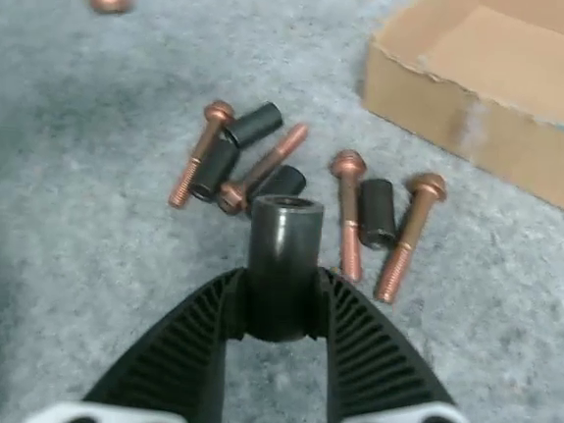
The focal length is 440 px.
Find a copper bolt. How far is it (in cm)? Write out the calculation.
Location: (429, 190)
Edges: (394, 300), (432, 174)
Size in pixels = √((432 - 394)² + (300 - 174)²) = 132 px
Actual size ≈ 7.0 cm
Depth = focal length × actual size / size in pixels = 440 × 7.0 / 132 = 23.3 cm
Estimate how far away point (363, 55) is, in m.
0.32
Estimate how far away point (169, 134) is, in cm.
28.3
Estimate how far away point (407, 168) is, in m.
0.26
